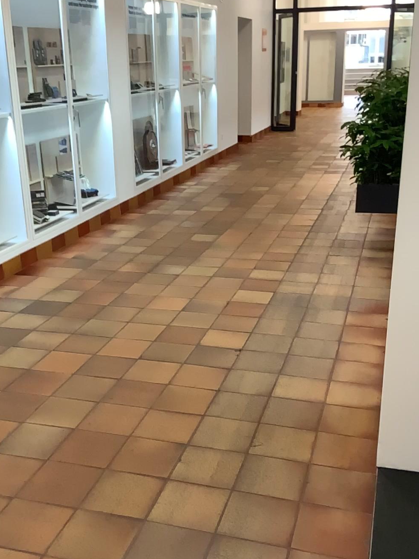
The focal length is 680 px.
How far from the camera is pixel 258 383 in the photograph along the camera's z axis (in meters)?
3.23

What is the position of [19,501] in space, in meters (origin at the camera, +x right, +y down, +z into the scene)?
(-0.67, 0.79, 2.36)

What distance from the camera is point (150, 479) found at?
2500mm

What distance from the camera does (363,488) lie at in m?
2.44

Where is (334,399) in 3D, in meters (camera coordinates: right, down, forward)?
(0.57, 0.55, 3.08)

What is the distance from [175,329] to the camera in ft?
12.7

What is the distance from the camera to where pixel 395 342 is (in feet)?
7.93

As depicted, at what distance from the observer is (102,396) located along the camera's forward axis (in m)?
3.11

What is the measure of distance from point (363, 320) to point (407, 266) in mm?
1706

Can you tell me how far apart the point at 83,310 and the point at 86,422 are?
1.40 meters

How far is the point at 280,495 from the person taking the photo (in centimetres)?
240

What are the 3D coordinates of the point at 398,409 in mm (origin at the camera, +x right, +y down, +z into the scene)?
(696, 479, 2499)

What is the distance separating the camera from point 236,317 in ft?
13.3

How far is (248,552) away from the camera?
2.12m
